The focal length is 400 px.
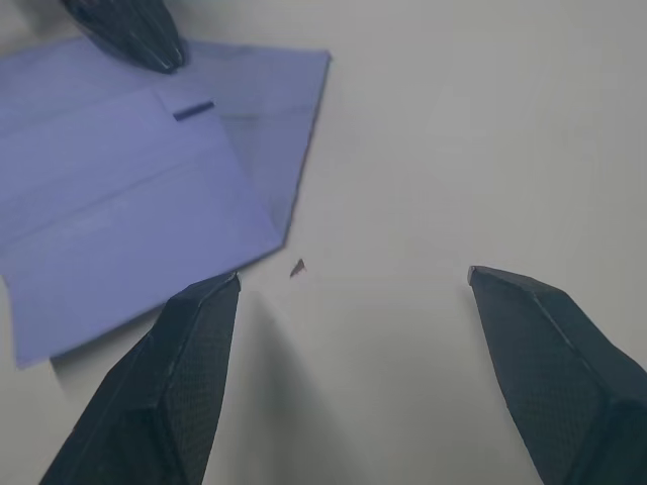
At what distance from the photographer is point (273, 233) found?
132mm

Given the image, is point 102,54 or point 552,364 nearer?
point 552,364

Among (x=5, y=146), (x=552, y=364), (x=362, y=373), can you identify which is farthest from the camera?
(x=5, y=146)

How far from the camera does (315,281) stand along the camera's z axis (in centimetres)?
12.4

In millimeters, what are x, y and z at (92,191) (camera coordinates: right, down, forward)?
(-82, -17, 139)

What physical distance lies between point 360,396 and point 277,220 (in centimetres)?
6.2

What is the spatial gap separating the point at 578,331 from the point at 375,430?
0.058 metres

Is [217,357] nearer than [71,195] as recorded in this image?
Yes

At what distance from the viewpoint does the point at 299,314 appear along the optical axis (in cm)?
11.9

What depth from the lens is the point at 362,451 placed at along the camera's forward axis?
0.100 meters

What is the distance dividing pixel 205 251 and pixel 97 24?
12.3 cm

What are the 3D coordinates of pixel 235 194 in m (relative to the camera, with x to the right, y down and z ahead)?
(-0.031, -0.016, 0.140)

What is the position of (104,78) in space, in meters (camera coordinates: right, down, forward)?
(-0.098, -0.072, 0.175)

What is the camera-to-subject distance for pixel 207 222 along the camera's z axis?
0.439ft

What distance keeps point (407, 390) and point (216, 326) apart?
54 millimetres

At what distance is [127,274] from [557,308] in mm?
114

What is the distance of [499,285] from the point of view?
0.287 feet

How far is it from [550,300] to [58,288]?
0.131 meters

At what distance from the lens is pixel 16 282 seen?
0.121m

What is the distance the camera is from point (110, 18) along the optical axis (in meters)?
0.166

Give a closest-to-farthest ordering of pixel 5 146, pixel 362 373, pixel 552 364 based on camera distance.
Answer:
1. pixel 552 364
2. pixel 362 373
3. pixel 5 146

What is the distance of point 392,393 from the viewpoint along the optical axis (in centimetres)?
10.5

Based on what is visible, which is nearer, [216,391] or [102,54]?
[216,391]
